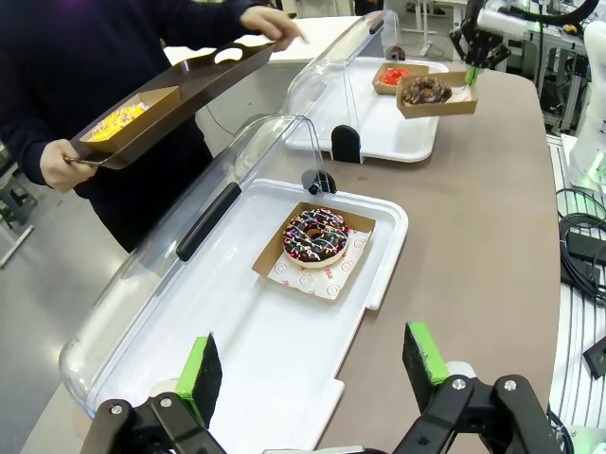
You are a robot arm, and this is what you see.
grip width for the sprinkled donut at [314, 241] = 9.1 cm
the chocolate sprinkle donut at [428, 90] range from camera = 55.8 cm
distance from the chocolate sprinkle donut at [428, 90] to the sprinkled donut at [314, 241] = 35.5 cm
